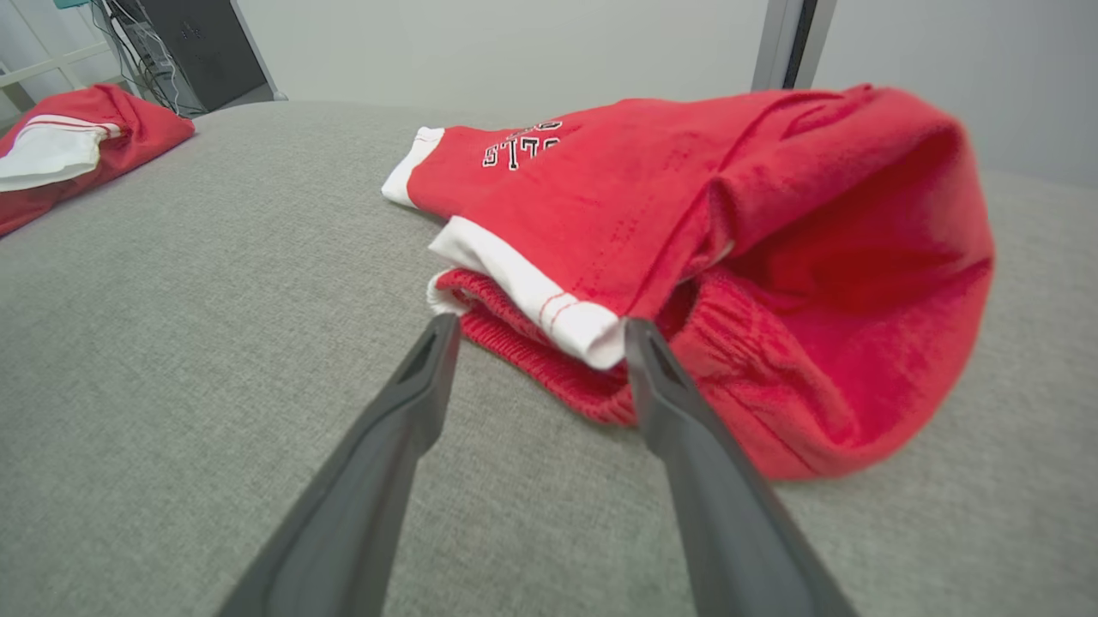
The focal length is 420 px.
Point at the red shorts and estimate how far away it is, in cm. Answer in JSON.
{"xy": [686, 198], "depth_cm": 10.4}
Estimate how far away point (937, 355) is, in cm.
9.6
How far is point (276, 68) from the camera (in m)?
0.884
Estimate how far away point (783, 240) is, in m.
0.109
